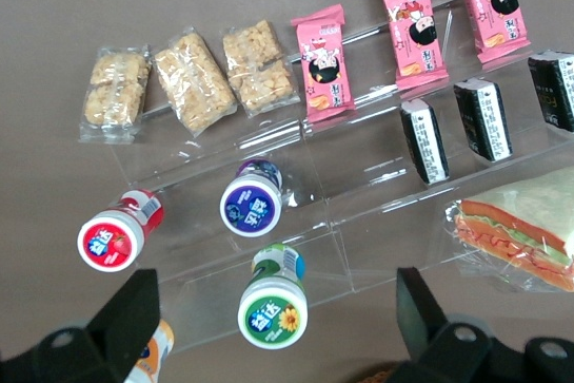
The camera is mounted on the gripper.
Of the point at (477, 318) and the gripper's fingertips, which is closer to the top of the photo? the gripper's fingertips
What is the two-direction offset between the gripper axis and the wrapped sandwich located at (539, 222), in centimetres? 18.4 cm to the right; 3.3 cm down
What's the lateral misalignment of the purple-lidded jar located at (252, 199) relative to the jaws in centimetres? 4.0 cm to the left
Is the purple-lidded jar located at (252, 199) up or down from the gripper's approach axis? down
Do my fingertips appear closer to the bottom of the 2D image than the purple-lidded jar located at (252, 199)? yes
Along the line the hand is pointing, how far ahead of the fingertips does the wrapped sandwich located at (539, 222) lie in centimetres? approximately 14.7 cm
